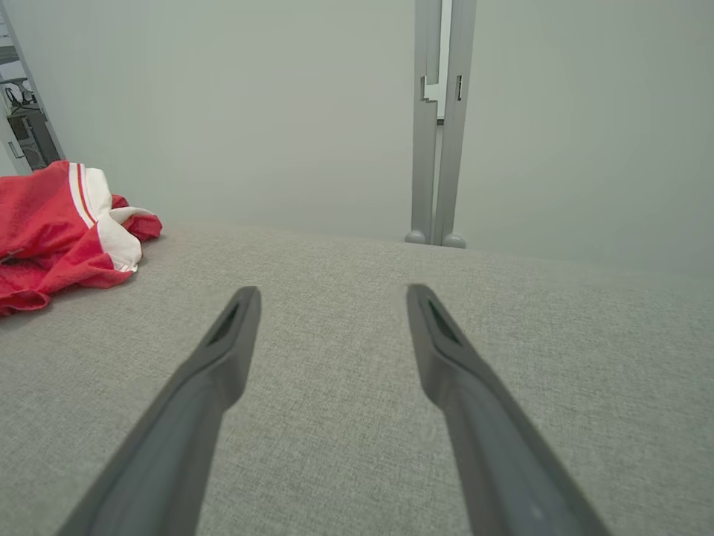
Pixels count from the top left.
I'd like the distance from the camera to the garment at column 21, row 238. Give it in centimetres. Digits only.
31.6

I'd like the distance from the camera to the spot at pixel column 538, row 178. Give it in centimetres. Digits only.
59.2

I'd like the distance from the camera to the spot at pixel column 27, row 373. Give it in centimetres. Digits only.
24.4

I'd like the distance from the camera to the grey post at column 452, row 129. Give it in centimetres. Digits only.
60.0

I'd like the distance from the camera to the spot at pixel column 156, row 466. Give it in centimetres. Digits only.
5.6

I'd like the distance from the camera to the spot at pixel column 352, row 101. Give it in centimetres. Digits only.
62.4

